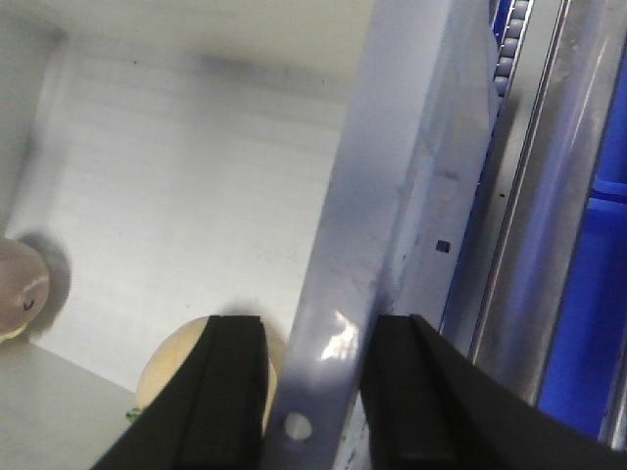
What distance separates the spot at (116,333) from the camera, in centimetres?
37.3 centimetres
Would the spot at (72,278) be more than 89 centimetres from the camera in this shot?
no
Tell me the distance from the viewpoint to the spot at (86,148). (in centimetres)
40.3 centimetres
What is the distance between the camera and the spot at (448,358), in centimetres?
9.4 centimetres
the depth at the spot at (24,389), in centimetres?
32.8 centimetres
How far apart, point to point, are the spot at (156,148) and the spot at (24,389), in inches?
7.7 inches
